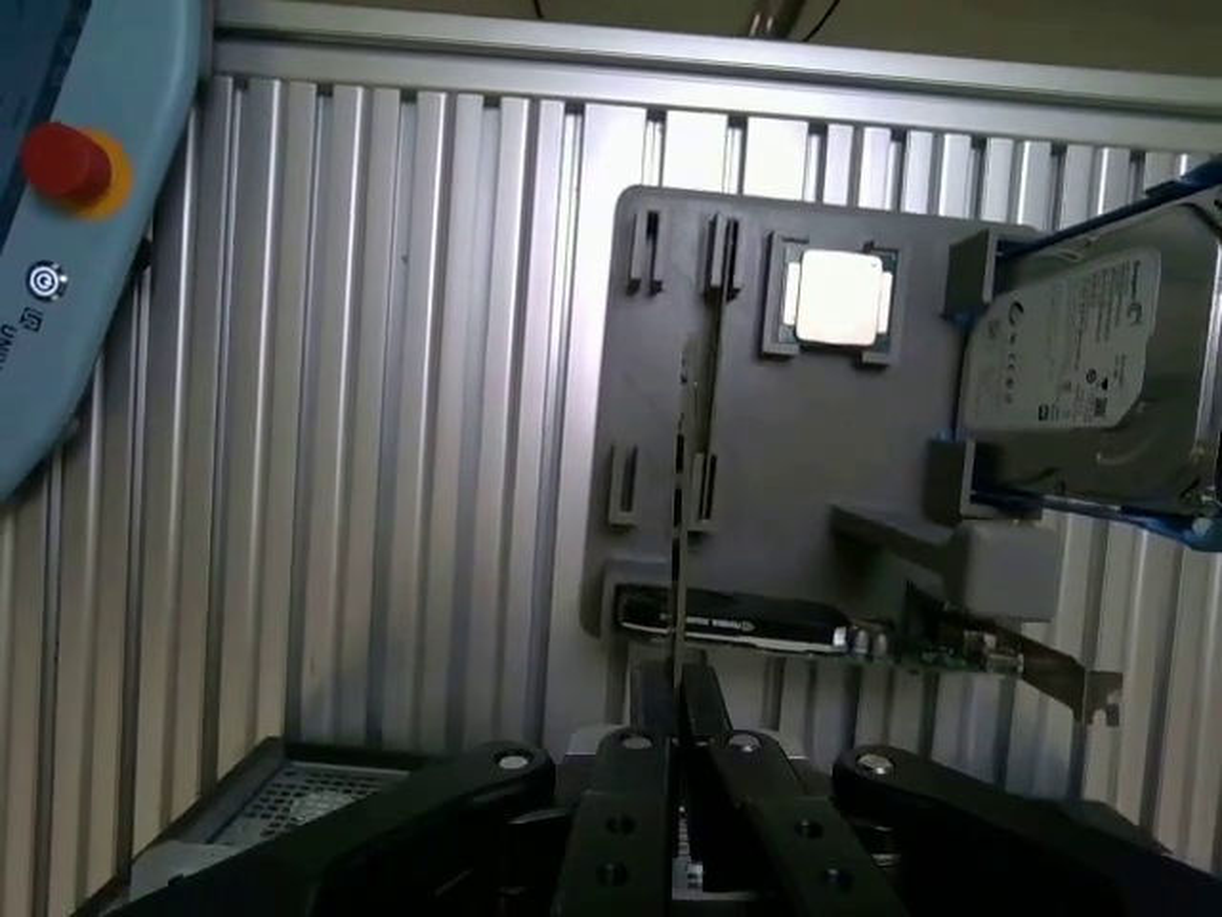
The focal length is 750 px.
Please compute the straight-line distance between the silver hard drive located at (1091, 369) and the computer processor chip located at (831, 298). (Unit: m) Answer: roughly 0.113 m
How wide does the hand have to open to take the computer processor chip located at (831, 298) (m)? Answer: roughly 0.053 m
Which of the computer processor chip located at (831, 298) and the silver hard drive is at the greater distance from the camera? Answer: the computer processor chip
